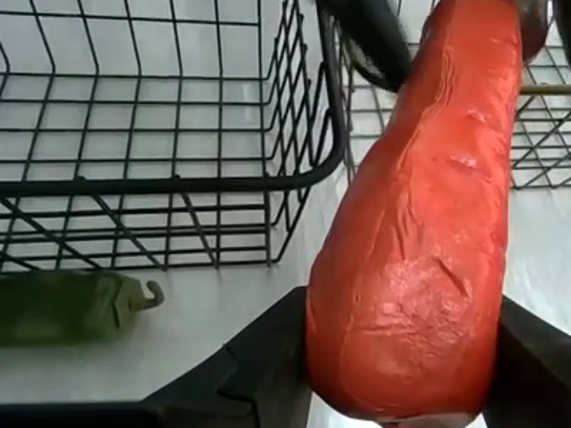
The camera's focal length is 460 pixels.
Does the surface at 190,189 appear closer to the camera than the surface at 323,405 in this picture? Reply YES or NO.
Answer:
YES
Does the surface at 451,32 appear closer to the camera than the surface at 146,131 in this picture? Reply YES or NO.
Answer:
YES
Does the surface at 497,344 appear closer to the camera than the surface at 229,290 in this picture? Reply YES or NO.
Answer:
YES
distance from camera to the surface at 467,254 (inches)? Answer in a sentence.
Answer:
The surface at 467,254 sits about 3.2 in away.
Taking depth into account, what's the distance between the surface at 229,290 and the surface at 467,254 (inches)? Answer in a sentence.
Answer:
The distance is about 8.1 in.
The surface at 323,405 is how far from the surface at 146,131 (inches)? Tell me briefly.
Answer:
approx 8.6 in
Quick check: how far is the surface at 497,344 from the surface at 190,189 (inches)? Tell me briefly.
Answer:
Just about 4.2 in.
